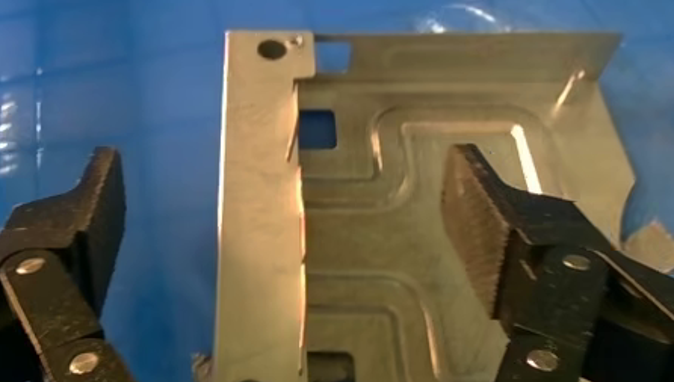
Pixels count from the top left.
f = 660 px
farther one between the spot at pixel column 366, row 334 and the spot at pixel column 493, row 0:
the spot at pixel column 493, row 0
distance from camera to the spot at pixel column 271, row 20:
242 mm
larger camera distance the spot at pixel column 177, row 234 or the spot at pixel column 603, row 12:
the spot at pixel column 603, row 12
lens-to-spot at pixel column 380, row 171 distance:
202 mm
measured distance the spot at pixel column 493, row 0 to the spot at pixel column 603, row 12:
39 mm
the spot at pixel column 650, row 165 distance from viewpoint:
215 mm
